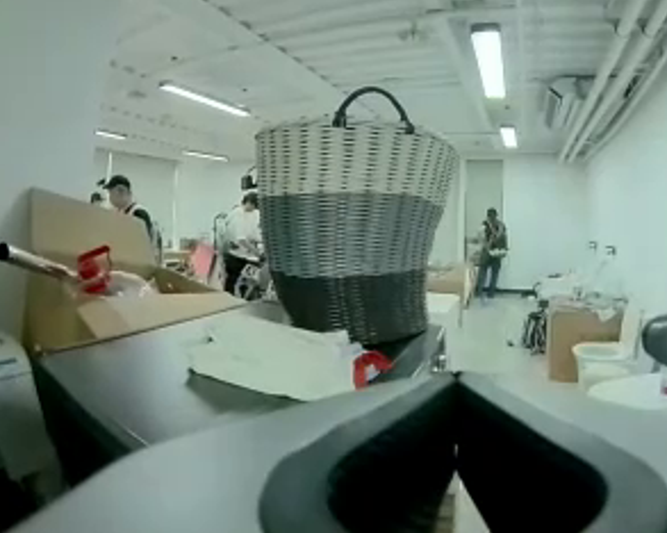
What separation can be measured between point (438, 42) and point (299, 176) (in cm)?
263.1

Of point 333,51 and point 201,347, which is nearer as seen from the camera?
point 201,347

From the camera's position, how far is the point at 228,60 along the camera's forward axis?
322.8 centimetres

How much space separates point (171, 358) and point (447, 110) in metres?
4.225

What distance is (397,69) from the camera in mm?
3085

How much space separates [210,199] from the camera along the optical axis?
16.718 feet

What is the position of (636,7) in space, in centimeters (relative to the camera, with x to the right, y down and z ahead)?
(142.4, -127.4, 93.1)

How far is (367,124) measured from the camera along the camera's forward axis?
1.809ft

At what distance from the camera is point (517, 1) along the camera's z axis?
51.50 inches

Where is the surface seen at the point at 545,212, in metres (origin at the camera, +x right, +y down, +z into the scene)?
(2.641, -0.622, 3.715)

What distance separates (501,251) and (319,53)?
3178mm

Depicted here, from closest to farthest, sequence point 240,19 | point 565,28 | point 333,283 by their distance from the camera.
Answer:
point 333,283
point 565,28
point 240,19

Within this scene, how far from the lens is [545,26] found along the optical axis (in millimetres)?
1772

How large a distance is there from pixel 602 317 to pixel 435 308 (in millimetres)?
1408

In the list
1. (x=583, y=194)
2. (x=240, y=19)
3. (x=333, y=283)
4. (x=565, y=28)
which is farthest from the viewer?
(x=583, y=194)

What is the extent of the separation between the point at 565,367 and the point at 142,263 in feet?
9.581

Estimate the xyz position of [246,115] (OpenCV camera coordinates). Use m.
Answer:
(-1.212, -1.923, 4.348)

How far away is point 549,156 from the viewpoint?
11.919 feet

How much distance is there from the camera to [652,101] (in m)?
1.675

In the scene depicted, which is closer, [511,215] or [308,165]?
[308,165]

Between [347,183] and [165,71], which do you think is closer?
[347,183]

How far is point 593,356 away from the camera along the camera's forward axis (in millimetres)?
1979

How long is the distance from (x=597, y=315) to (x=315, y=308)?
257.4 centimetres
